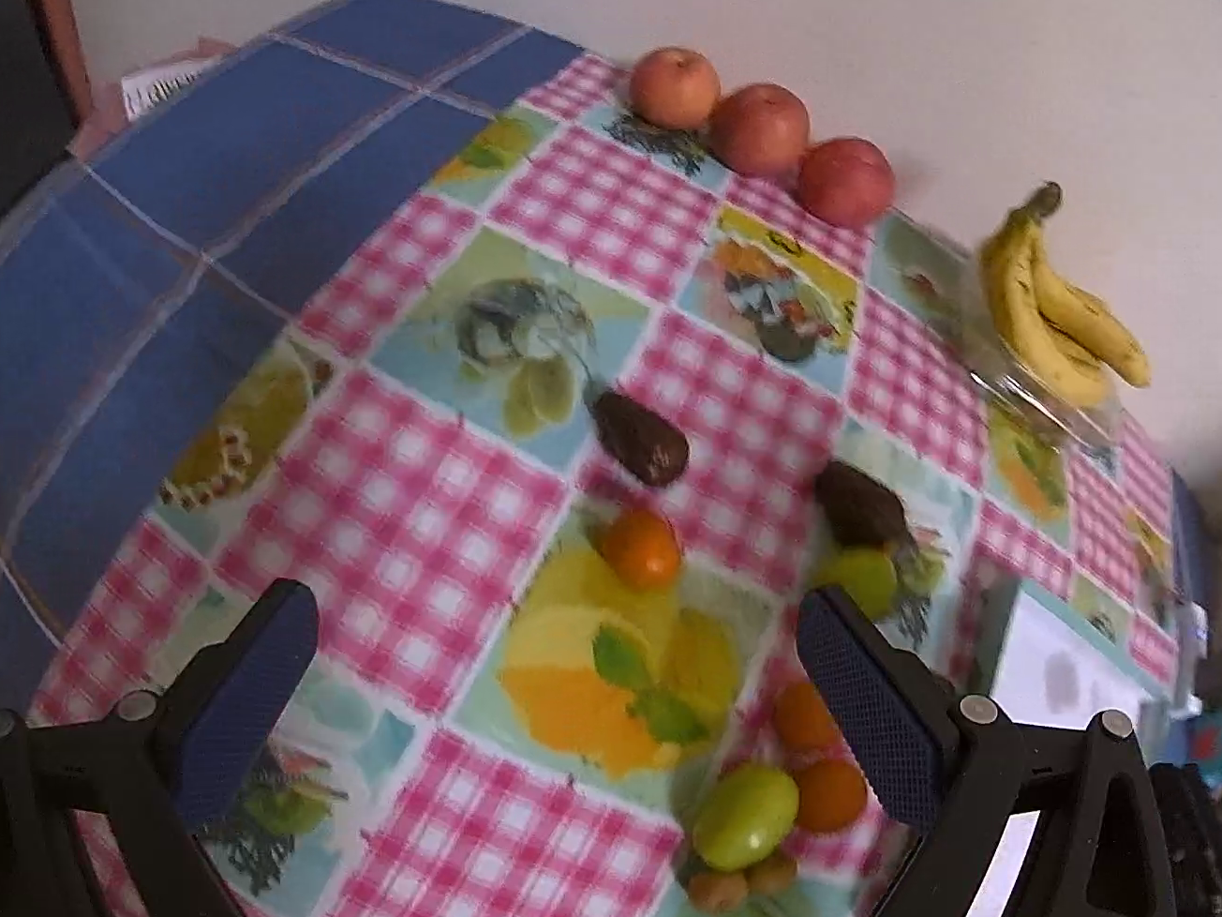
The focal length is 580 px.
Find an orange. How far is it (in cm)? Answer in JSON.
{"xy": [644, 551], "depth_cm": 23.0}
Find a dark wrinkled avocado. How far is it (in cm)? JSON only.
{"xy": [633, 433], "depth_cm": 25.7}
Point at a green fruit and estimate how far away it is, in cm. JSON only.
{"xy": [748, 814], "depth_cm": 18.0}
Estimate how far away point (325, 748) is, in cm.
19.7
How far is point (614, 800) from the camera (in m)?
0.21
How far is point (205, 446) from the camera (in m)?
0.24
